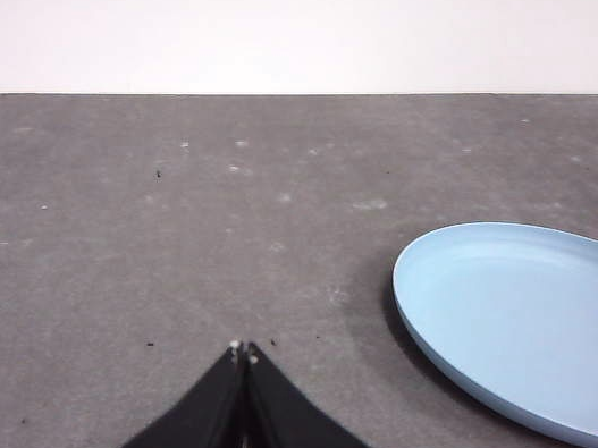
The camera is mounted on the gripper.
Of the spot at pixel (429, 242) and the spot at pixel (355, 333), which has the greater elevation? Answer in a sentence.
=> The spot at pixel (429, 242) is higher.
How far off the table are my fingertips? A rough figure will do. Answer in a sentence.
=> The tips are 12 cm up.
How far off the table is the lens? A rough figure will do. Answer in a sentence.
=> It's 21 cm up.
